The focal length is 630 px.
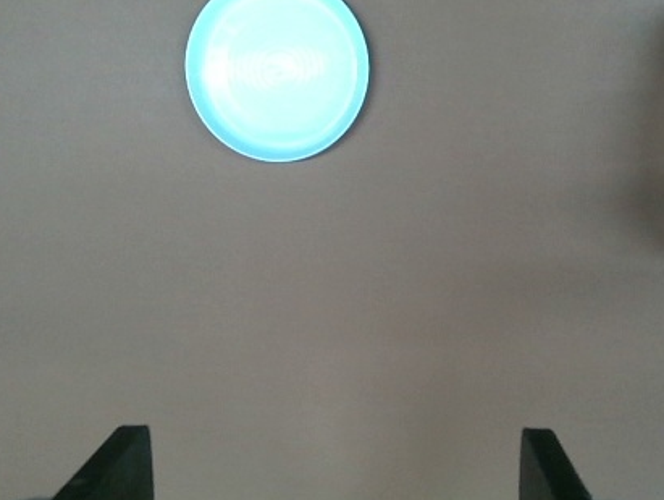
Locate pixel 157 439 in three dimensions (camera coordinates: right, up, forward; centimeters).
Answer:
(-20.1, -21.9, 74.8)

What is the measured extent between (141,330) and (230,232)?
15.5 cm

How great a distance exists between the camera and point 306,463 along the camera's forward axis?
735 mm

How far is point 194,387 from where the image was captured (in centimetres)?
72.9

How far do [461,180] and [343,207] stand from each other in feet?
0.418

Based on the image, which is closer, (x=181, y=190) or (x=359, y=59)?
(x=359, y=59)

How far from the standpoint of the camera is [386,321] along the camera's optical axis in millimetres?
687

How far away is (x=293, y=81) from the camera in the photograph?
63.5 centimetres

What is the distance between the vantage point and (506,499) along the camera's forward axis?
0.719 m

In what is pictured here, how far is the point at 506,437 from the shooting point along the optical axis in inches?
27.65

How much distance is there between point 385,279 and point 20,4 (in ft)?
1.560

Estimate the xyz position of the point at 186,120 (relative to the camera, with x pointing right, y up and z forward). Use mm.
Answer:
(-152, 136, 664)

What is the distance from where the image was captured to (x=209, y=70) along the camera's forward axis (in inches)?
25.05

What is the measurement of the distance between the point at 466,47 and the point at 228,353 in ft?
1.370

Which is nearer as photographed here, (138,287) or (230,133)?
(230,133)

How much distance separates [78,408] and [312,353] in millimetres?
284

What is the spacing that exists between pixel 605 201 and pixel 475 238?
140 mm

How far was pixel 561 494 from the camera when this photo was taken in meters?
0.119

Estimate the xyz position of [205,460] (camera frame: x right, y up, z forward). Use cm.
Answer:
(-14.6, -24.4, 74.8)

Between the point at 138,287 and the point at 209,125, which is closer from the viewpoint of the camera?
the point at 209,125

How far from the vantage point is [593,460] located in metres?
0.697
